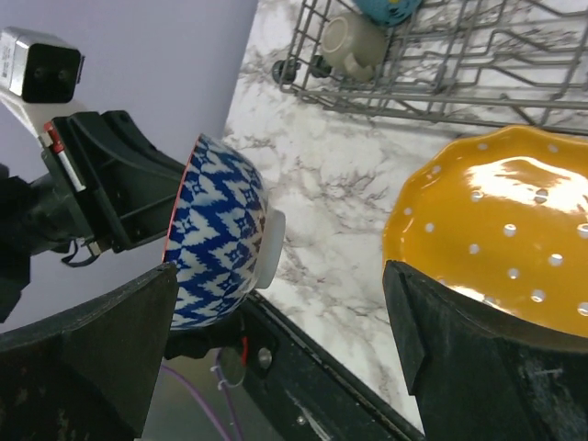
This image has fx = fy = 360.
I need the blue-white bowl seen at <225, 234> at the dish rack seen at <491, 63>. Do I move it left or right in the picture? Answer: right
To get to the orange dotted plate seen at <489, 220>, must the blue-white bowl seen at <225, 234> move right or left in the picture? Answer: right
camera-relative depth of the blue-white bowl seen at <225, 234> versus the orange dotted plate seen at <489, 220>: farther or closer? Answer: closer
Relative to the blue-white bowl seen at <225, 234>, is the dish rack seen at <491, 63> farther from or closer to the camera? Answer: farther
